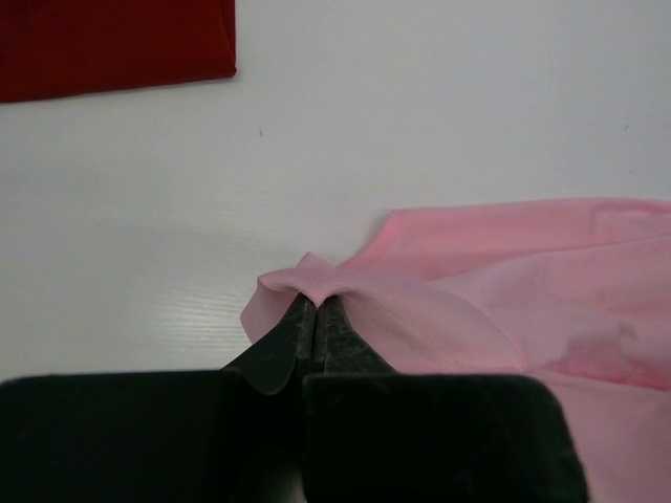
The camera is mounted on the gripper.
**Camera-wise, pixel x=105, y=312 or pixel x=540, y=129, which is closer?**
Pixel x=105, y=312

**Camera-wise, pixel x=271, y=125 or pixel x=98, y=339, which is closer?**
Pixel x=98, y=339

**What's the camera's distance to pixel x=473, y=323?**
314 mm

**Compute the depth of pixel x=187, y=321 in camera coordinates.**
318 mm

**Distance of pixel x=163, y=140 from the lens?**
357 mm

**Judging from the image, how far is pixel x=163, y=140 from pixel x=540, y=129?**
353 mm

